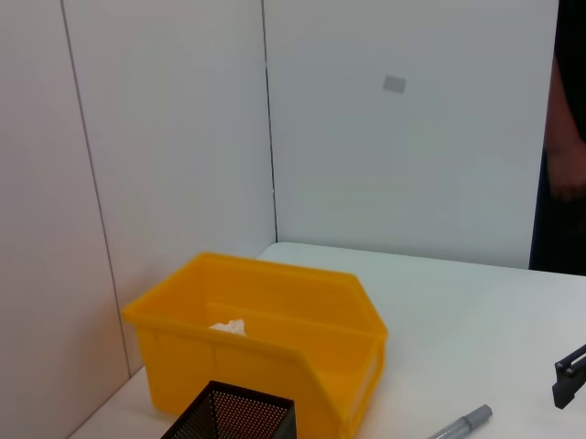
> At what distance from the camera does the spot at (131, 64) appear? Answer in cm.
57.3 centimeters
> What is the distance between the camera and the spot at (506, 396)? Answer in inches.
21.9 inches
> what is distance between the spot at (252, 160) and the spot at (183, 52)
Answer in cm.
22.9 centimeters
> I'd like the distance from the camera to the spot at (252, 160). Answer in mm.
848 millimeters
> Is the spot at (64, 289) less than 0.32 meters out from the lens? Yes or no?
no
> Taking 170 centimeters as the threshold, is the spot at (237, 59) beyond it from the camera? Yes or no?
no
